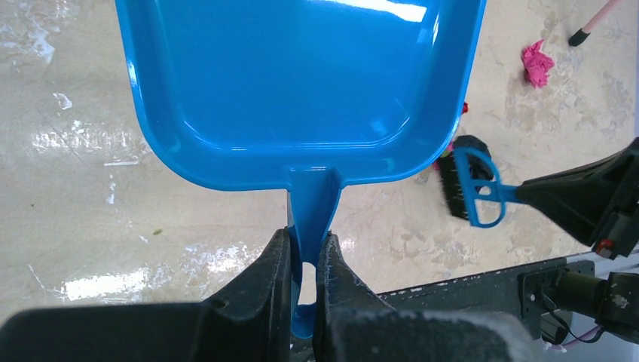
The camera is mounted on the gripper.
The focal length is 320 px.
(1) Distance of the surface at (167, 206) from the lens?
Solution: 11.8 in
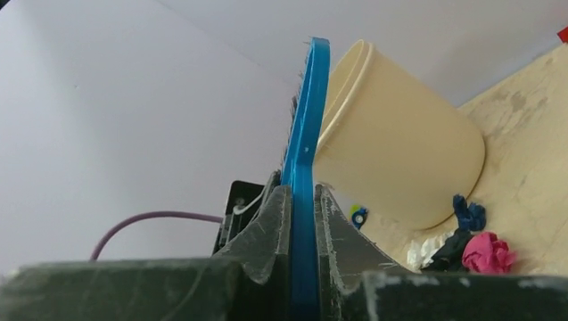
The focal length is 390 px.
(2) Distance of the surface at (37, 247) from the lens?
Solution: 28.4 in
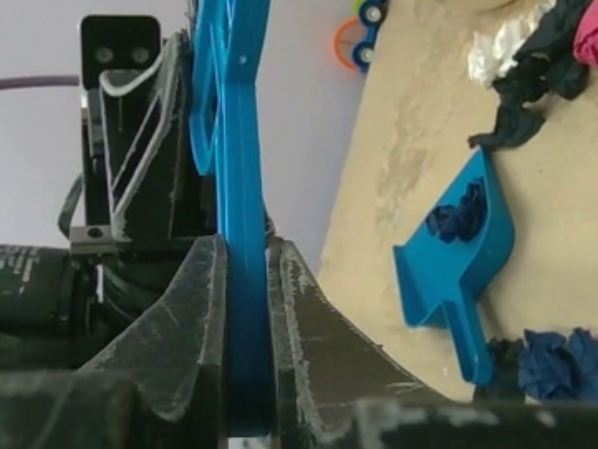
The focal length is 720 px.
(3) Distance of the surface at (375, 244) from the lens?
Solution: 26.5 in
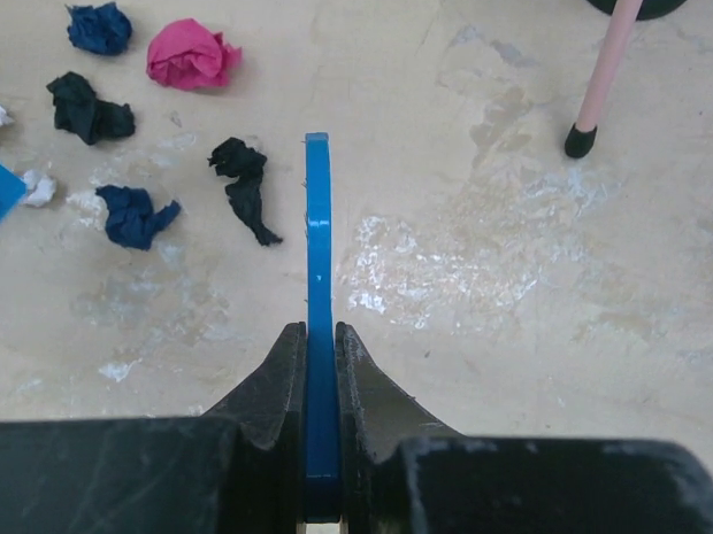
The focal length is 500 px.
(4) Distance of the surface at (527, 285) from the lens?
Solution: 15.6 in
